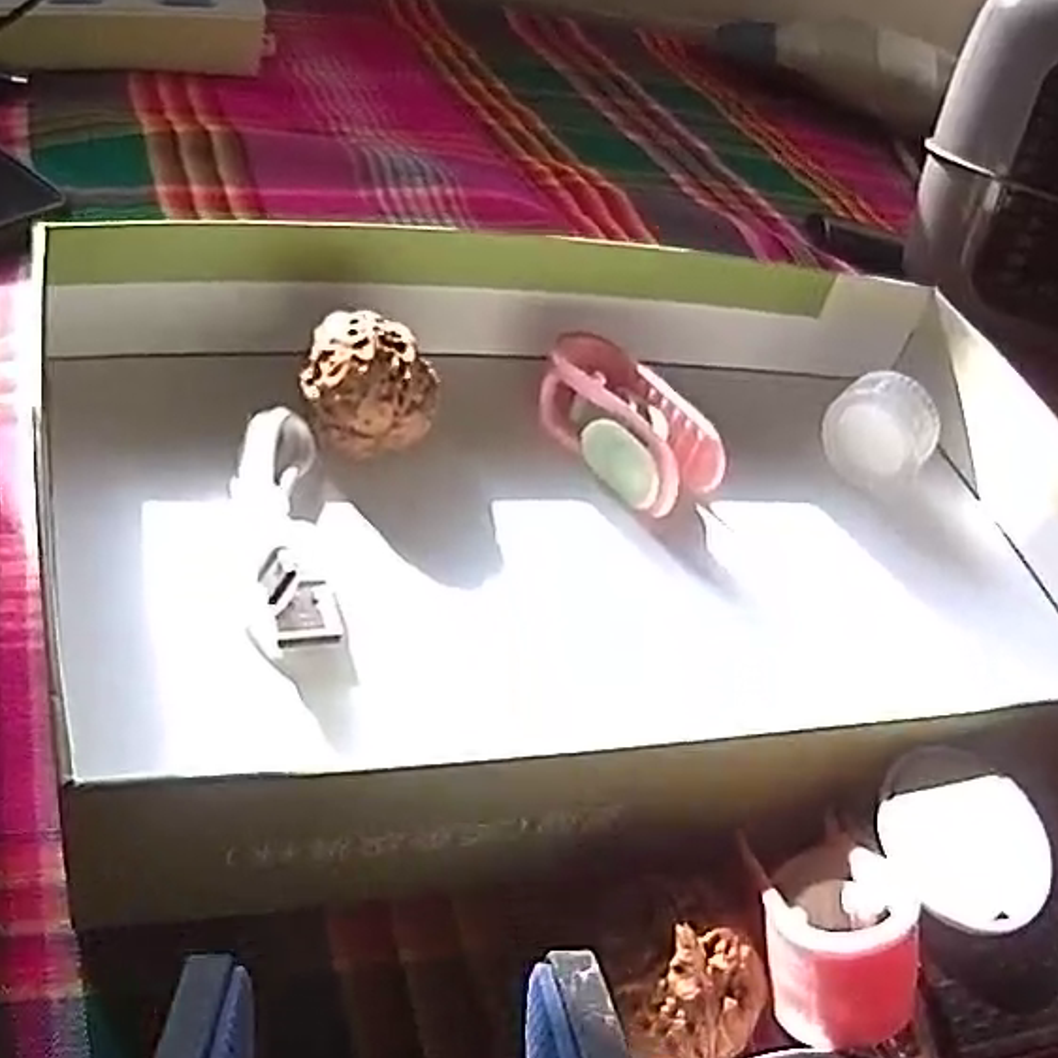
Does the brown walnut near (371, 379) come in wider than 0.014 meters? True or false?
True

Along the horizontal axis of the image, is the shallow white box near (1030, 526) left or right of the pink cup near (842, 959)?
right

To bring the brown walnut near (371, 379) to the shallow white box near (1030, 526), is the motion to the right or to the left in the image?
right

which direction in depth does the pink cup near (842, 959) travel to get to the brown walnut near (371, 379): farther from the camera or closer to it?
farther

To reach the brown walnut near (371, 379), which way would the pink clip near (644, 418) need to slide across the image, right or left?
left

For the white round lid near (964, 846) to reach the shallow white box near (1030, 526), which vertical direction in the image does it need to move?
up

Relative to the brown walnut near (371, 379), where is the white round lid near (964, 846) along the camera's left/right, up/down and forward/back axes? [metres]
right: 0.093, down: 0.086, back: 0.059

